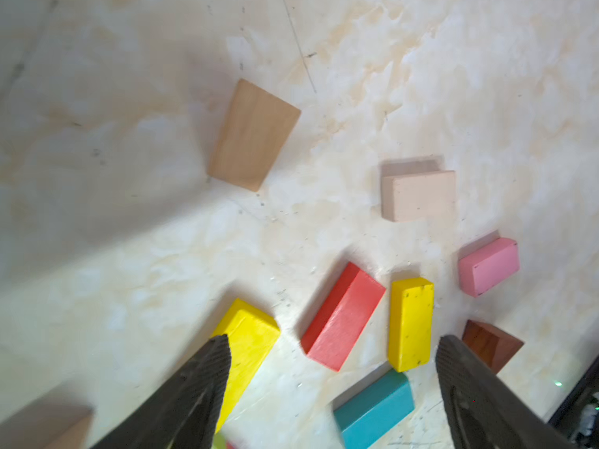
right shift needed to reach the yellow block at [412, 293]? Write 1 for yes and 0 for no.
Answer:
1
Estimate the straight-line distance from the gripper tips to the red block at [328, 341]. (in centimeters) Number only.
Answer:
7.9
lateral offset of the teal block at [375, 410] from the gripper fingers (centimeters)? Number only. Count right as positive.
Answer:
3.3
